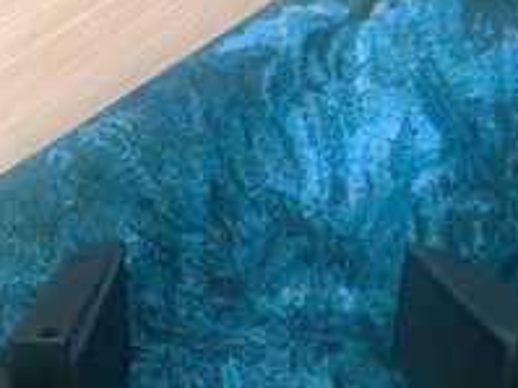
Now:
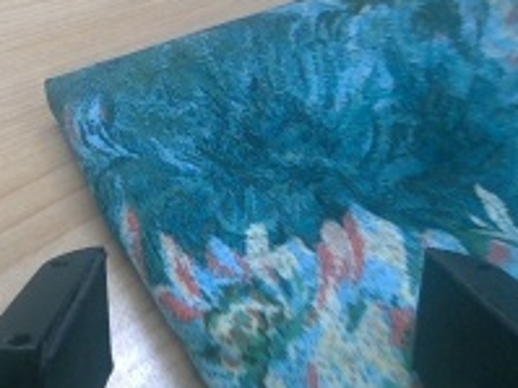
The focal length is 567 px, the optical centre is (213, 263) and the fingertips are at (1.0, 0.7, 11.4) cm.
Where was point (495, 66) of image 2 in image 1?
out of view
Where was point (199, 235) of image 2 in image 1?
out of view
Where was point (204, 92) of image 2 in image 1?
[138, 234]
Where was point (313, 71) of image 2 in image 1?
[307, 141]
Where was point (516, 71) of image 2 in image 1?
out of view
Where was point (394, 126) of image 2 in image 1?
[449, 217]
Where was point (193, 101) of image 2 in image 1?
[124, 253]
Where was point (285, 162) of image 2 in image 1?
[281, 309]
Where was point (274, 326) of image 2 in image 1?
out of view
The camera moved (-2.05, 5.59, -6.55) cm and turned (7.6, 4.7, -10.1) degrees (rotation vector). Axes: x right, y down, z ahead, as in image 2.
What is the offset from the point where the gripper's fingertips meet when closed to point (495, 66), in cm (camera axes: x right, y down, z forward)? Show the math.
Same point in image 1: out of view, so can't triangulate
Depth ≈ 18.8 cm
Right of the camera ≈ 9.5 cm
Down from the camera ≈ -6.6 cm
From the fingertips = (right, down, depth) − fingertips = (9.5, -6.6, 18.8) − (1.0, 0.7, 11.4) = (8.5, -7.3, 7.4) cm
Between the fingers? no
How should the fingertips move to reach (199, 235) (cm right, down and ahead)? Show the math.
Same point in image 1: out of view, so can't triangulate
Depth ≈ 14.6 cm
Right of the camera = (x − centre x) × depth / focal length = (199 − 213) × 14.6 / 567 = -0.4 cm
Down from the camera = (y − centre y) × depth / focal length = (235 − 263) × 14.6 / 567 = -0.7 cm
From the fingertips = (right, down, depth) − fingertips = (-0.4, -0.7, 14.6) − (1.0, 0.7, 11.4) = (-1.4, -1.4, 3.2) cm
Between the fingers? no
